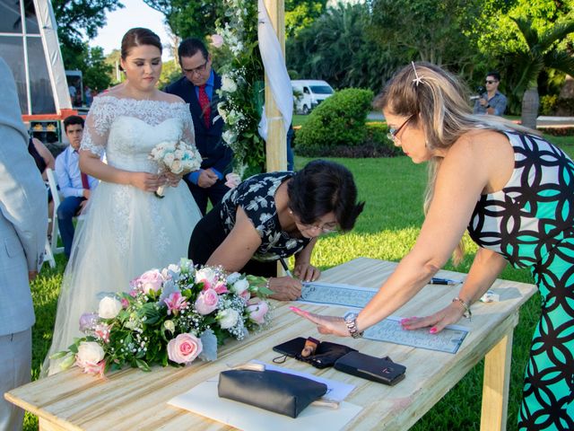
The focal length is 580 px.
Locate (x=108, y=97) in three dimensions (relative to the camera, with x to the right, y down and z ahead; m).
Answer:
(-1.14, -0.75, 3.70)

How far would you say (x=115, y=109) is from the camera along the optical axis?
3.69m

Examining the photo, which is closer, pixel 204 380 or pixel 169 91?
pixel 204 380

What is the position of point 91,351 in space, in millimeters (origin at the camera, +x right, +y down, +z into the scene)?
(-616, 427, 1823)

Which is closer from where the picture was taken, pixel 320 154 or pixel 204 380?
pixel 204 380

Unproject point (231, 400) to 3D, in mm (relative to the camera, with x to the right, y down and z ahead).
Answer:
(-160, 534, 1680)

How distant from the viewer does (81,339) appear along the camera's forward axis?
1.91 metres

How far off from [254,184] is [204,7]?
1120 inches

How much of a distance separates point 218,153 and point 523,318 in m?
2.72

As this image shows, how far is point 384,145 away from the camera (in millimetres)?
15156

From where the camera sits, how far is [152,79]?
3.73 m

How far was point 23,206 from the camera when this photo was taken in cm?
221

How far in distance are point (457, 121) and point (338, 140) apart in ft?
43.4

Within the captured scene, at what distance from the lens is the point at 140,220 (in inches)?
148

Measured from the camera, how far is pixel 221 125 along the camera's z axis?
4637 millimetres

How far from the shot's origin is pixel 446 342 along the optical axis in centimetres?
218

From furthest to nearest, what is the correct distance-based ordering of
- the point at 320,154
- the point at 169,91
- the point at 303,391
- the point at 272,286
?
1. the point at 320,154
2. the point at 169,91
3. the point at 272,286
4. the point at 303,391

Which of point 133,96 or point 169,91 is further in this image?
point 169,91

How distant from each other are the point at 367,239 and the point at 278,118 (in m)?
2.91

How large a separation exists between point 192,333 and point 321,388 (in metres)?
0.51

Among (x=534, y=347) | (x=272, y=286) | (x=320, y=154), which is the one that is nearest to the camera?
(x=534, y=347)

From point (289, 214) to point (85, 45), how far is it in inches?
1281

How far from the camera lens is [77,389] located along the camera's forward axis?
1.78m
